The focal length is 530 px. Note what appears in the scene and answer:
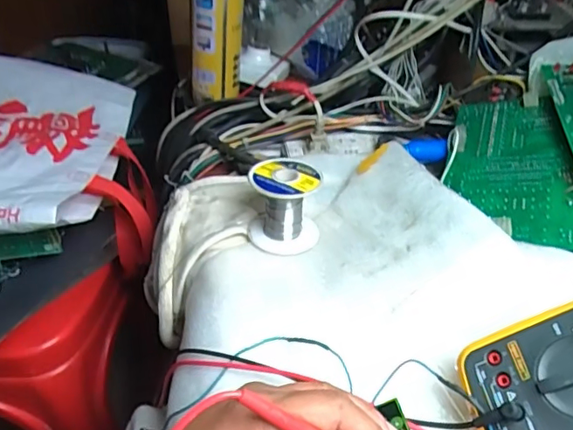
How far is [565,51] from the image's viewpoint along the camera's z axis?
61.8 centimetres

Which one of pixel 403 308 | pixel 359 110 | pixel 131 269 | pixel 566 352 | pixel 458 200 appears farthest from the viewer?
pixel 131 269

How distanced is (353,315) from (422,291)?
54 mm

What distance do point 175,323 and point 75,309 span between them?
0.221 metres

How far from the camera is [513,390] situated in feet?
1.041

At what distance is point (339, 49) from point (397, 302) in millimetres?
478

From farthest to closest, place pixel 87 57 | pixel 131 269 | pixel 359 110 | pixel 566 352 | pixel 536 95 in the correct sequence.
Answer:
pixel 87 57 > pixel 131 269 > pixel 359 110 > pixel 536 95 > pixel 566 352

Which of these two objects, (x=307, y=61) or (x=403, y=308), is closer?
(x=403, y=308)

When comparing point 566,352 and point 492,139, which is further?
point 492,139

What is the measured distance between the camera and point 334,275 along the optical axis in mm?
440

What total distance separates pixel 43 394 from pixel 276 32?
558 millimetres

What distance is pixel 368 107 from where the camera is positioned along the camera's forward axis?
65.1 cm

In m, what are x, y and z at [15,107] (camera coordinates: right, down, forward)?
(-0.351, -0.139, 0.687)

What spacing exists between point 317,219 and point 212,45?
0.913 ft

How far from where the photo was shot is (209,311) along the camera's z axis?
43.4 cm

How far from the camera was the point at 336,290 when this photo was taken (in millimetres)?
426

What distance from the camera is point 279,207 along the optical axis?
0.474 meters

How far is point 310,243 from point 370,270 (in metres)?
0.080

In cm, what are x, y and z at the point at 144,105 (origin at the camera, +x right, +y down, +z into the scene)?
(-24.9, -19.2, 93.1)

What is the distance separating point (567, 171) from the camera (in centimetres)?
47.8

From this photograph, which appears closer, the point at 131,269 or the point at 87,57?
the point at 131,269

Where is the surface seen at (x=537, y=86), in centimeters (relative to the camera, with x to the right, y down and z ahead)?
(27.5, -14.1, 58.1)

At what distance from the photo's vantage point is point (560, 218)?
0.446 m
